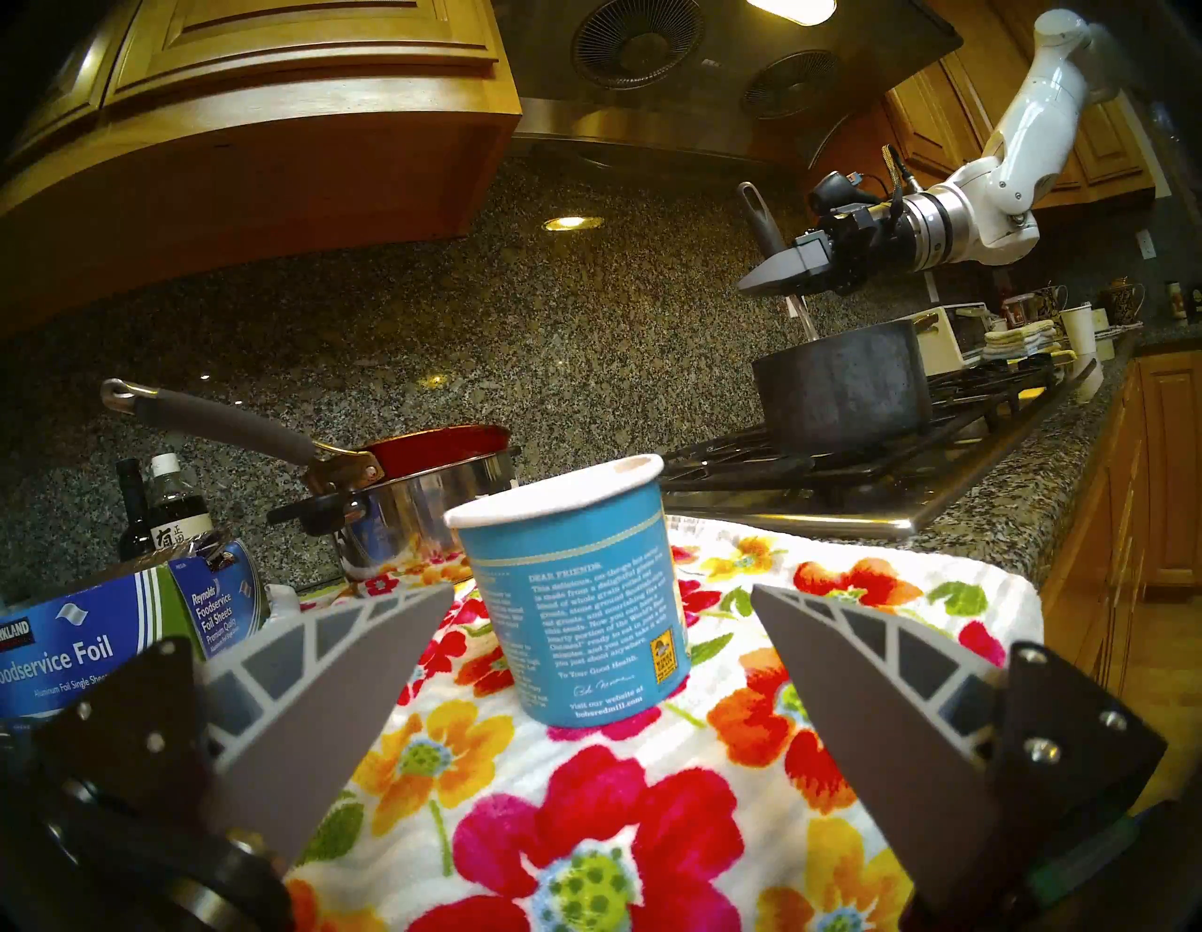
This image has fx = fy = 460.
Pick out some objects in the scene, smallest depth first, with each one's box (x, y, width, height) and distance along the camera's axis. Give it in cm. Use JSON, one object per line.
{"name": "floral towel", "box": [286, 517, 756, 415], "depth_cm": 10.7}
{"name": "blue paper cup", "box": [445, 455, 245, 272], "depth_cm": 14.4}
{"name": "gas stove", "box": [661, 356, 436, 183], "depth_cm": 30.4}
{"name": "stainless steel saucepan", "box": [101, 379, 418, 203], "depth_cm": 37.0}
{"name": "black cooking pot", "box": [752, 312, 185, 143], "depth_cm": 37.6}
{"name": "dark glass bottle", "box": [149, 453, 64, 96], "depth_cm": 42.1}
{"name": "range hood", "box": [494, 0, 468, 174], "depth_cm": 70.3}

